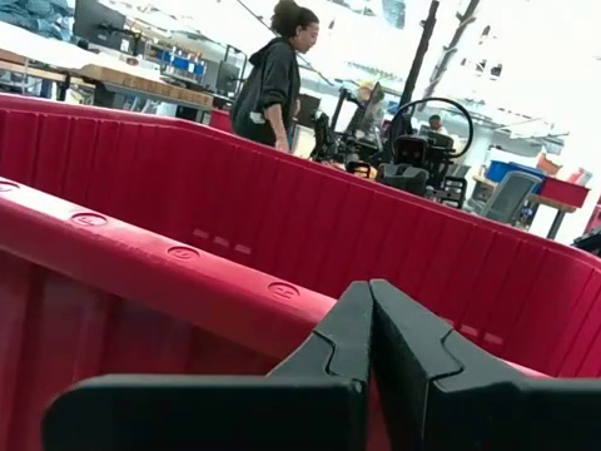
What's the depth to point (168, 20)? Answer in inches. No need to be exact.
176

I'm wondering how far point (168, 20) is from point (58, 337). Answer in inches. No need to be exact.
199

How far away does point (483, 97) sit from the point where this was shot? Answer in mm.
4138

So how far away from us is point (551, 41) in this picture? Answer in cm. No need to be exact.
380

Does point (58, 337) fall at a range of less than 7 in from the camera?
yes

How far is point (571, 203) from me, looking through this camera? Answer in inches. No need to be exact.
136

